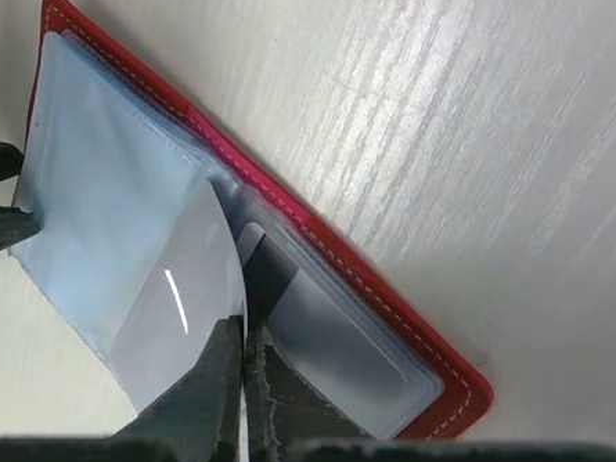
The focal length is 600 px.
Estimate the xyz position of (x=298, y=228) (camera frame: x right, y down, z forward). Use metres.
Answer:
(-0.003, 0.000, 0.146)

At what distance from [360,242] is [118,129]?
0.076 meters

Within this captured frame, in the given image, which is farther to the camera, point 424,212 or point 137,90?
point 137,90

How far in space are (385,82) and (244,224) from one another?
0.049 metres

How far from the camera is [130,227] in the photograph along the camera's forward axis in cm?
17.3

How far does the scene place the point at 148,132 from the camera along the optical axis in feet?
0.520

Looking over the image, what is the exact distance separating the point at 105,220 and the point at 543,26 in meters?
0.128

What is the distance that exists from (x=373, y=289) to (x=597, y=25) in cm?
6.6

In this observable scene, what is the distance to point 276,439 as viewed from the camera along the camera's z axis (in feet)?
0.244

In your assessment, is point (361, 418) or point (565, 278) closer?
point (565, 278)

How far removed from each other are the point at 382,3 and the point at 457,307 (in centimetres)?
6.5

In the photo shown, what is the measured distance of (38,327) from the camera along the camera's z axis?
9.12 inches

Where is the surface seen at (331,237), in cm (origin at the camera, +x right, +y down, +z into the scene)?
(0.5, 0.2, 14.2)

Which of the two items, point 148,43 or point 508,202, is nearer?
point 508,202

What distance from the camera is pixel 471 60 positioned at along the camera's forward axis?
11.7cm

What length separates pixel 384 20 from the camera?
4.91 inches

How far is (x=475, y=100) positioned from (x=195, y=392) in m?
0.075

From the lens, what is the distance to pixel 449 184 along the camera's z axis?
0.125m

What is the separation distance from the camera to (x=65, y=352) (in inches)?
8.84

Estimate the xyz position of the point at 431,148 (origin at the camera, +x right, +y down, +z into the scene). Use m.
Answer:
(0.025, -0.017, 0.126)

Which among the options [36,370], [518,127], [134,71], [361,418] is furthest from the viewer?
[36,370]

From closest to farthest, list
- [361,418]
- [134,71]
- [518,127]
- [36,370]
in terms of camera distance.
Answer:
[518,127], [361,418], [134,71], [36,370]

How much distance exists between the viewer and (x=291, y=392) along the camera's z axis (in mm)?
94
